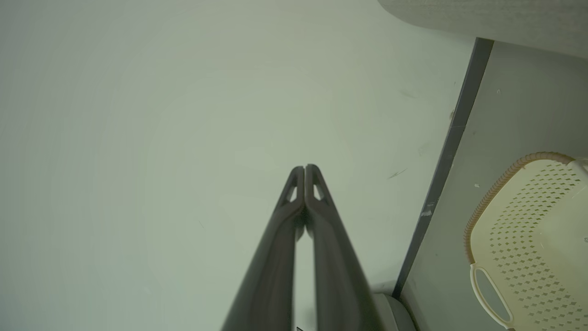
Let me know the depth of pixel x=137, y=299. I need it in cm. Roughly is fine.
96 centimetres
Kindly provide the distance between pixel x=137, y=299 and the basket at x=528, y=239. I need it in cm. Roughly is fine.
134 centimetres
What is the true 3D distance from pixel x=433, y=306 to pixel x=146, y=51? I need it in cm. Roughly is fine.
122 centimetres
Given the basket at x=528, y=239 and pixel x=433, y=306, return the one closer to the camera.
The basket at x=528, y=239
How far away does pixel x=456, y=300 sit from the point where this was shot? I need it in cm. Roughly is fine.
72 centimetres
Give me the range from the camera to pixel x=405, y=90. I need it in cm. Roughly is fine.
53 centimetres
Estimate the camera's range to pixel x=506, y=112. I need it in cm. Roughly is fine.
47 centimetres
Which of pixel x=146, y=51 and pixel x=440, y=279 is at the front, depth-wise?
Pixel x=146, y=51
